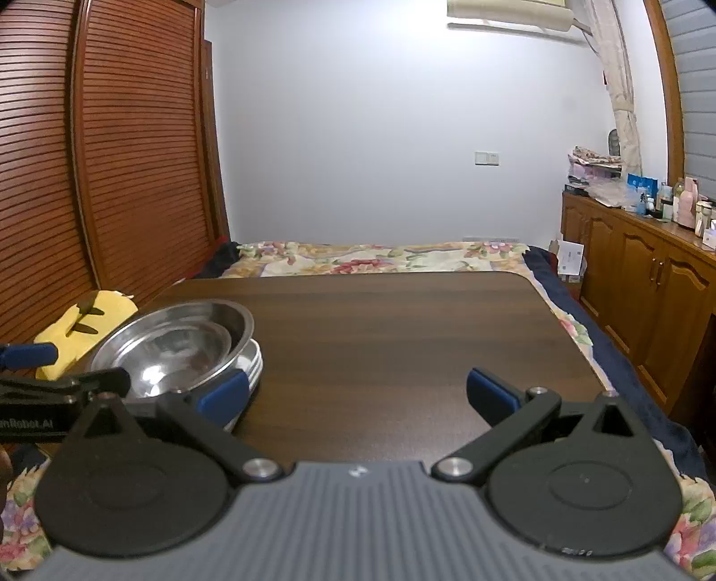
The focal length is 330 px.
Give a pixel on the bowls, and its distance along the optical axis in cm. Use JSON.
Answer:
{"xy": [179, 344], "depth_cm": 30.1}

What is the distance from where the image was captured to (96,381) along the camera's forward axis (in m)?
0.134

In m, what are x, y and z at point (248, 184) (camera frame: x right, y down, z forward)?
(-0.815, -0.802, 2.235)

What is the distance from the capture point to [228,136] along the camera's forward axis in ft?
6.898

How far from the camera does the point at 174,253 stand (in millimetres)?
1159

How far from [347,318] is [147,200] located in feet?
3.281

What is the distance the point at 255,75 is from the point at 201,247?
4.755 feet

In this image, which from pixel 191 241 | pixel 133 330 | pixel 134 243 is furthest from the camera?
pixel 191 241

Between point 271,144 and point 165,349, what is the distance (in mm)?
2147

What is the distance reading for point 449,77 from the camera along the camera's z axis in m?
1.737

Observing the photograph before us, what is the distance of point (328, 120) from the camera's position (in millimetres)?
1973

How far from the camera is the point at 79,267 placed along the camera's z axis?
0.721 meters

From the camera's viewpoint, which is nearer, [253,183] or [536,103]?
[536,103]

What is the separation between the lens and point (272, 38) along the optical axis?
1.753 metres

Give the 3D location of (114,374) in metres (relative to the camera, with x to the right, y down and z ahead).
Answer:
(-0.140, 0.046, 0.147)

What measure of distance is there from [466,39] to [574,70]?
2.576 feet

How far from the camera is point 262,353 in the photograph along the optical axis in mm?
361

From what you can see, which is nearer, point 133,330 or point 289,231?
point 133,330
